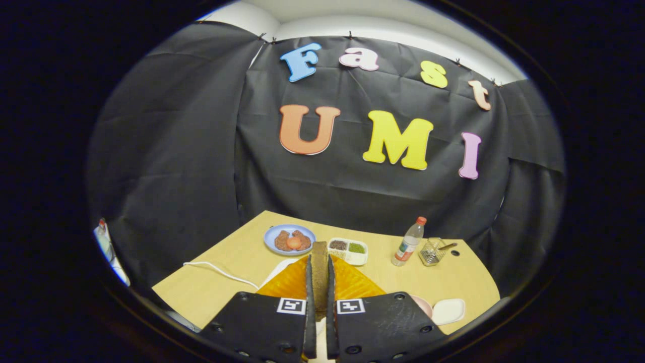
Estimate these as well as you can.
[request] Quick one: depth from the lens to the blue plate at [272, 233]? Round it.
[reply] Approx. 61 centimeters.
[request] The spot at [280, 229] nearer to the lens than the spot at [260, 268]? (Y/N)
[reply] N.
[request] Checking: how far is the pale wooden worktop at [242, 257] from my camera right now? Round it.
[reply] Approx. 44 centimeters.
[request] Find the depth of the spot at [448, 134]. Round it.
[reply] Approx. 68 centimeters.
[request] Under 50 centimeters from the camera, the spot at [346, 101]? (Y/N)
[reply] N.
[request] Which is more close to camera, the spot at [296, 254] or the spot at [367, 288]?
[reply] The spot at [367, 288].
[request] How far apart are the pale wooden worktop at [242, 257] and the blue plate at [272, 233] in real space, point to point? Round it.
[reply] Approx. 19 centimeters.
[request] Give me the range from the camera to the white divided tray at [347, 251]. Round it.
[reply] Approx. 57 centimeters.
